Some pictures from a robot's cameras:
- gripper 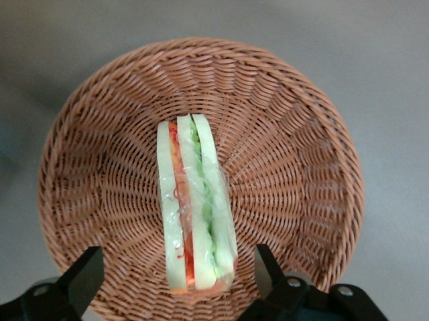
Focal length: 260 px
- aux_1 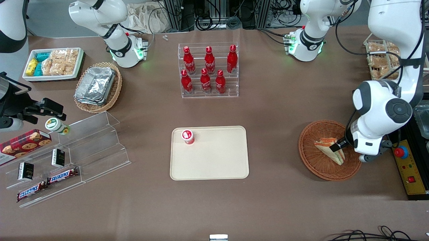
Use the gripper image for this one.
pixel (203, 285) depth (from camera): 187 mm
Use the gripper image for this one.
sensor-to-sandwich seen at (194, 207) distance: 199 mm
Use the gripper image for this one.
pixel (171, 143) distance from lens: 221 mm
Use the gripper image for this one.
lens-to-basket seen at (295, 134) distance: 259 mm
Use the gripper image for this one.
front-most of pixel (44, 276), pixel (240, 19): Pixel (240, 19)
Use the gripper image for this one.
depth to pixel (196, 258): 186 mm
